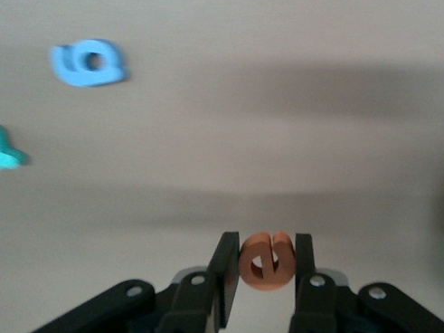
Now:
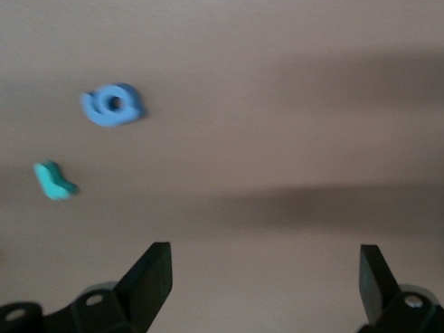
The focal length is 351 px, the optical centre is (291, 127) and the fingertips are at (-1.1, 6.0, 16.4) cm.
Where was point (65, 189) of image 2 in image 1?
[12, 157]
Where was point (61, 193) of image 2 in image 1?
[7, 161]
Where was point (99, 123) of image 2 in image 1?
[68, 82]
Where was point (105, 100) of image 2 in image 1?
[81, 57]
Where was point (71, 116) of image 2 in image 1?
[32, 71]
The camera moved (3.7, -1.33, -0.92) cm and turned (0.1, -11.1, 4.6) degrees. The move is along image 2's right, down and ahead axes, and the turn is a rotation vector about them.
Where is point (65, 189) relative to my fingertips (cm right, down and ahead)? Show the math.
Match in image 1: (12, 157)
Lens distortion: small
With the camera's turn undone = (12, 157) rotated by (-0.1, 11.1, -4.6) degrees = (112, 171)
Parallax in x = 112 - 65 = 47 px
Pixels from centre = 112 - 291 = -179 px
Depth = (focal length * move right - pixels from centre * move ahead) / parallax = (351 * 3.7 - (-179) * (-0.92)) / 47 = (1298.7 - 164.68) / 47 = 1134.02 / 47 = 24.1 cm
Right of the camera: about -15.8 cm
Down from the camera: about 4.4 cm
Offset = (right, down, depth) - fingertips = (-15.8, 4.4, 24.1) - (-1.1, 6.0, 16.4) = (-14.7, -1.6, 7.7) cm
Would closing now pinch that exact spot? no
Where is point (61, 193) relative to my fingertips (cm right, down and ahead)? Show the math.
Match in image 1: (7, 161)
Lens distortion: small
With the camera's turn undone = (7, 161) rotated by (-0.1, 11.1, -4.6) degrees = (108, 175)
Parallax in x = 108 - 61 = 47 px
Pixels from centre = 108 - 291 = -183 px
Depth = (focal length * move right - pixels from centre * move ahead) / parallax = (351 * 3.7 - (-183) * (-0.92)) / 47 = (1298.7 - 168.36) / 47 = 1130.34 / 47 = 24.0 cm
Right of the camera: about -16.0 cm
Down from the camera: about 4.6 cm
Offset = (right, down, depth) - fingertips = (-16.0, 4.6, 24.0) - (-1.1, 6.0, 16.4) = (-14.9, -1.4, 7.6) cm
Would closing now pinch that exact spot? no
